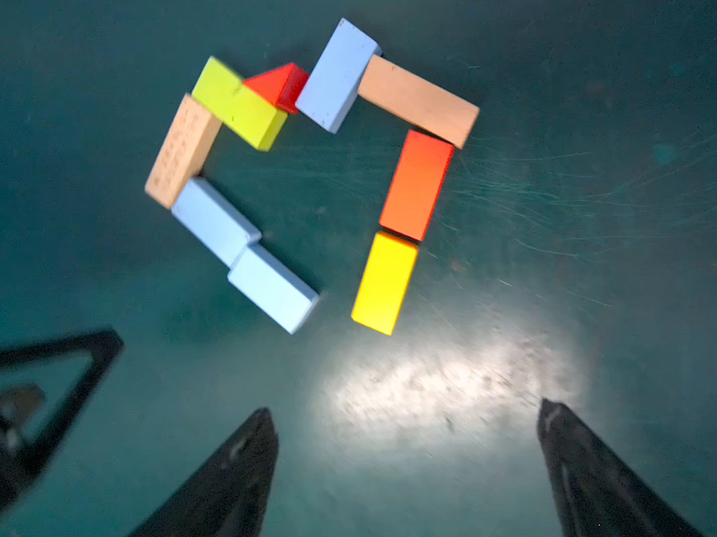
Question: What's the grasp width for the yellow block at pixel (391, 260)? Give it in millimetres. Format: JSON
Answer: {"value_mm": 30}

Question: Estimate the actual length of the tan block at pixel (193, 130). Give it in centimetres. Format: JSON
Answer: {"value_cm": 7.4}

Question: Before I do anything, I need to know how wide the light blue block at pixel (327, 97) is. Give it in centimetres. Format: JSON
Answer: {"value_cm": 3.1}

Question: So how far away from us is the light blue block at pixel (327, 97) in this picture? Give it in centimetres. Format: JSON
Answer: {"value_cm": 21.9}

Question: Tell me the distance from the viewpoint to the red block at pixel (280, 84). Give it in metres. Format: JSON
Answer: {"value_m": 0.218}

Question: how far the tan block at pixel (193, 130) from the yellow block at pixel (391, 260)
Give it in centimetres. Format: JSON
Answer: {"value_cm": 16.5}

